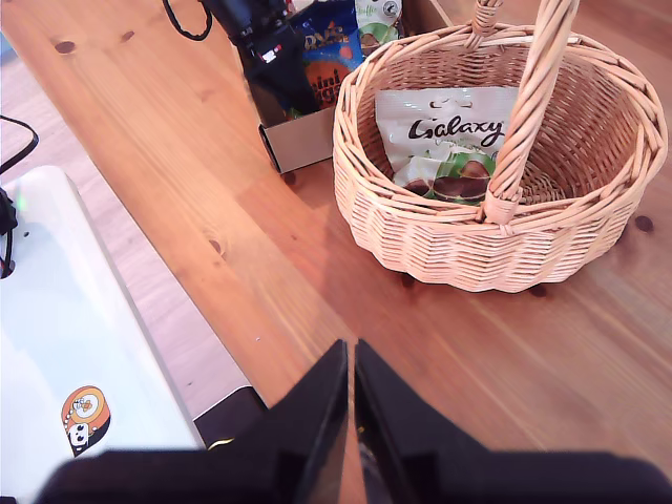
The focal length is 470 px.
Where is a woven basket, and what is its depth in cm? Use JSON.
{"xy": [584, 147], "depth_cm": 38.4}
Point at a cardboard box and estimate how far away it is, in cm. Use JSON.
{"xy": [280, 133], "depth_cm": 42.0}
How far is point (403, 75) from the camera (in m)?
0.375
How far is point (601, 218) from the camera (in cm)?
28.9
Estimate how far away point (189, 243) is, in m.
0.444
